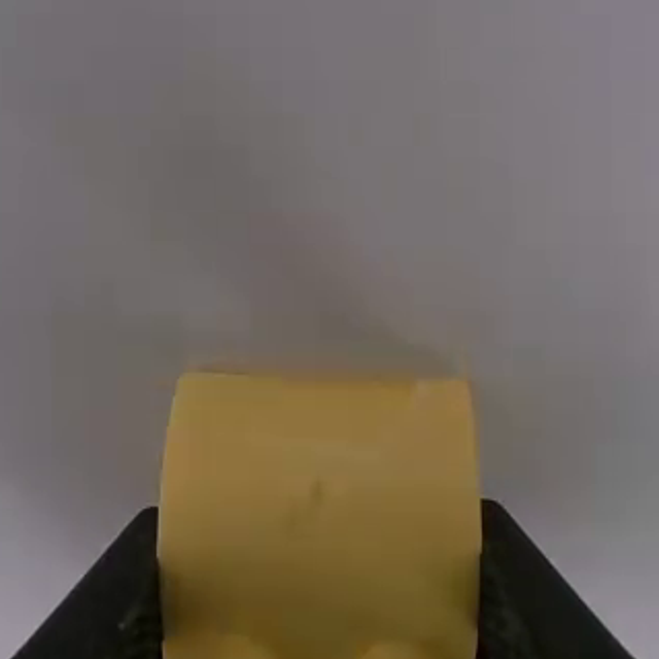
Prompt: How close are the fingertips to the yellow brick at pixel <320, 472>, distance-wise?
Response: The fingertips are 2.0 cm from the yellow brick at pixel <320, 472>.

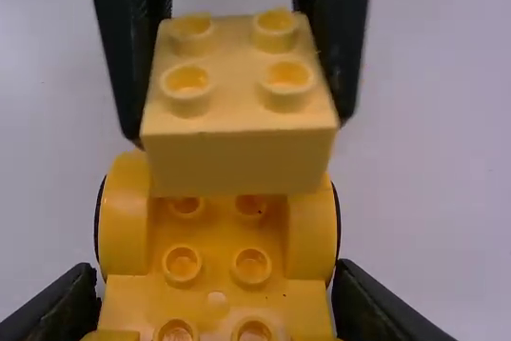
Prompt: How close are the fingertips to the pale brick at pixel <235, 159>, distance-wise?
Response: The fingertips are 4.3 cm from the pale brick at pixel <235, 159>.

